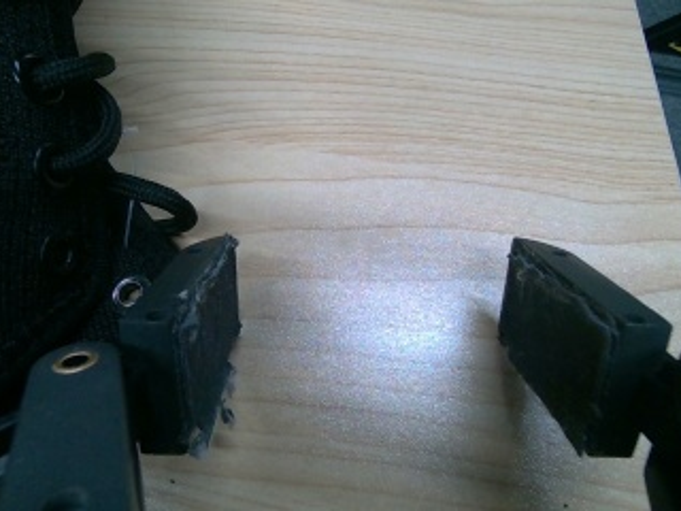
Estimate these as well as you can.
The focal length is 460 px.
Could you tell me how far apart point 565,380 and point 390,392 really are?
3.9 centimetres

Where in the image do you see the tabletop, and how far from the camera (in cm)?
394,160, 13.4 centimetres

